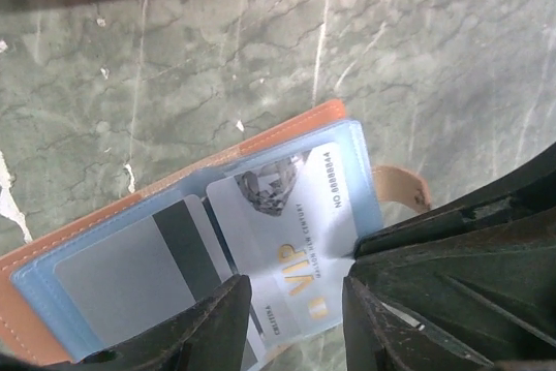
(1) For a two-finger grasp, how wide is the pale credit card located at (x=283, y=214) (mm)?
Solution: Approx. 54 millimeters
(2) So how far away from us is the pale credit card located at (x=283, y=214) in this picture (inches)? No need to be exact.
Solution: Approx. 6 inches
